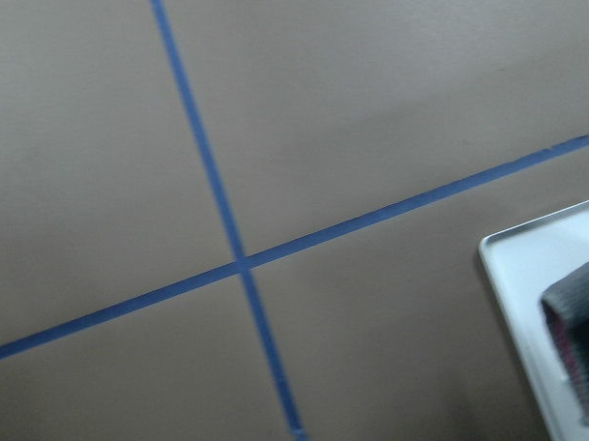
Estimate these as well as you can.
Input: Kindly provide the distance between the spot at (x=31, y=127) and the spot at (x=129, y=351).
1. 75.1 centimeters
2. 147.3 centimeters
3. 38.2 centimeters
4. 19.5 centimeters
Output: 4
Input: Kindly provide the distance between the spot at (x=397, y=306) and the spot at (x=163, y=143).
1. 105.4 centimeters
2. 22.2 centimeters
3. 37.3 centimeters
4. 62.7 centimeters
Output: 2
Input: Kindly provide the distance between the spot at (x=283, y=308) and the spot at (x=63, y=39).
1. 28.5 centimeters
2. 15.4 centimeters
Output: 1
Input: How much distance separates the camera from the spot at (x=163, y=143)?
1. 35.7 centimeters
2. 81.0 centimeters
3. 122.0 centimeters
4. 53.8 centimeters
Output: 1
